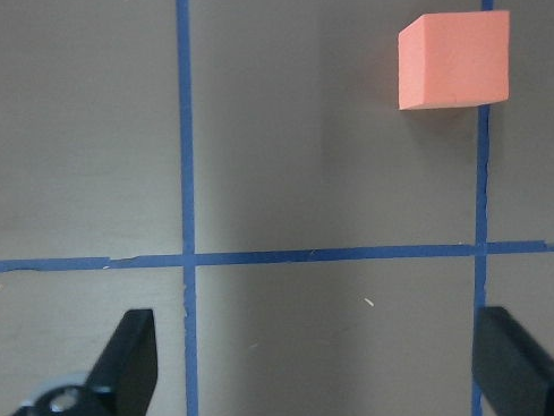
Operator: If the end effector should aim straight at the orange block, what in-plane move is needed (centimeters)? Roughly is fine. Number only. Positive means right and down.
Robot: 11, -9
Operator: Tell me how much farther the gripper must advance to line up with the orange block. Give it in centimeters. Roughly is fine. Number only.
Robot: 23
